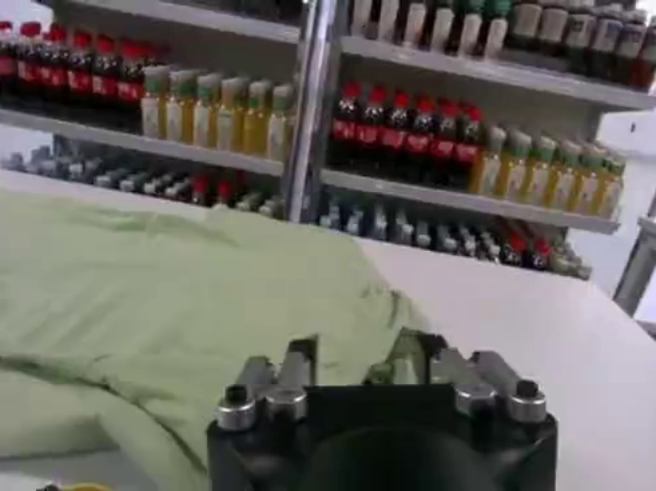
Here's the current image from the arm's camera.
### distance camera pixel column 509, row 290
50.6 cm

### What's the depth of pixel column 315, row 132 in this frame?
118.9 cm

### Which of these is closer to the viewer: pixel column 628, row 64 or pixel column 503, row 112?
pixel column 628, row 64

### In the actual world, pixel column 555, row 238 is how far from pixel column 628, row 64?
57.4 cm

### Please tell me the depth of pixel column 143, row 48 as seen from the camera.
133.1 cm

